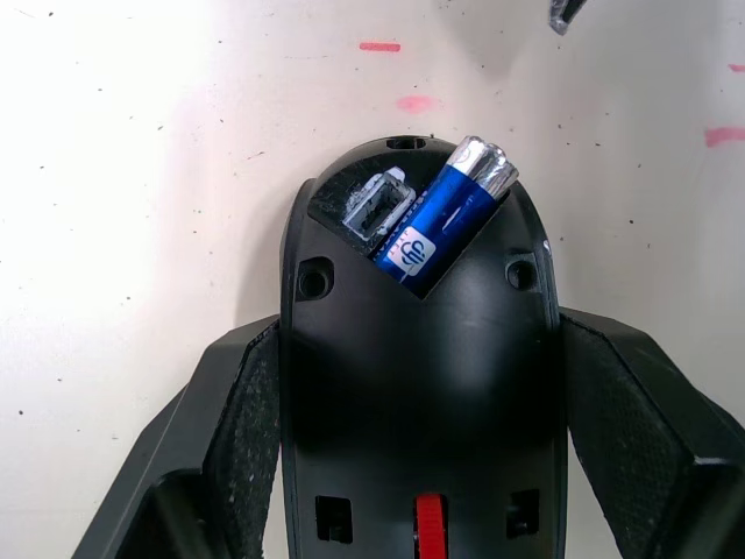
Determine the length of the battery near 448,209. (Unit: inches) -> Approximately 1.2 in.
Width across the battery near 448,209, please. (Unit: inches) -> Close to 0.5 in.
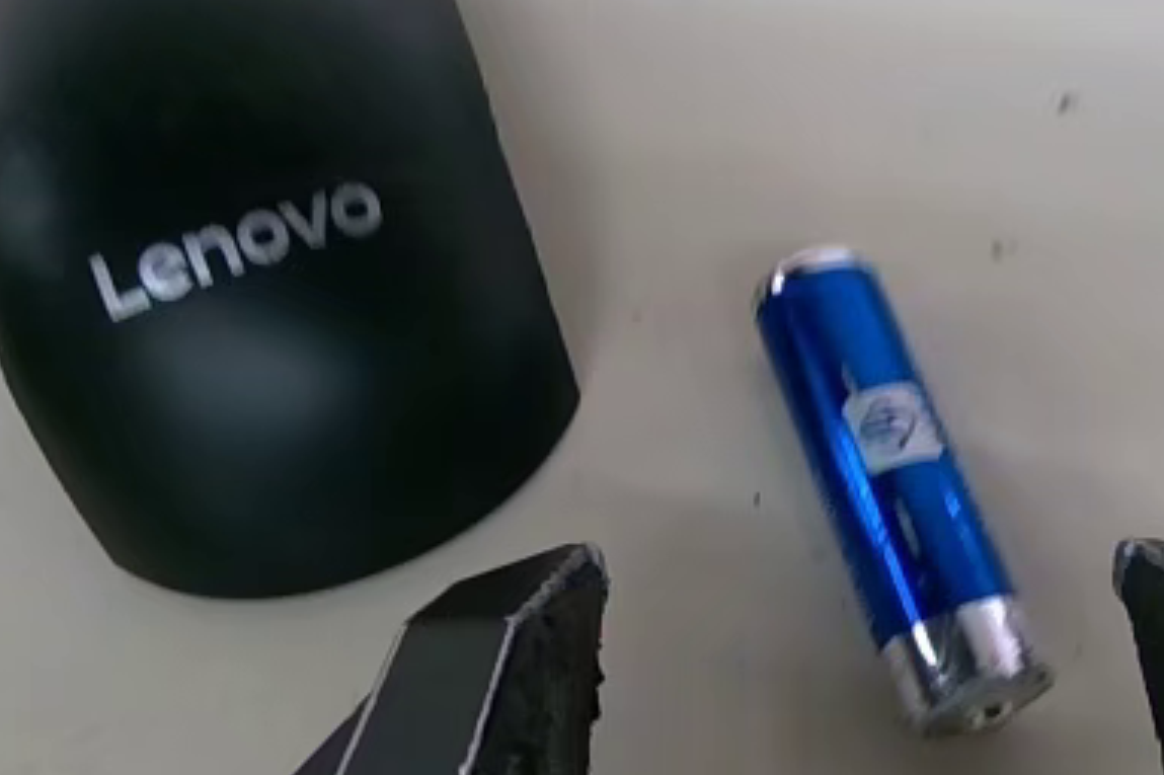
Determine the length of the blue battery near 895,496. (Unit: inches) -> Approximately 2.0 in.
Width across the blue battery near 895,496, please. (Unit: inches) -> Close to 0.5 in.
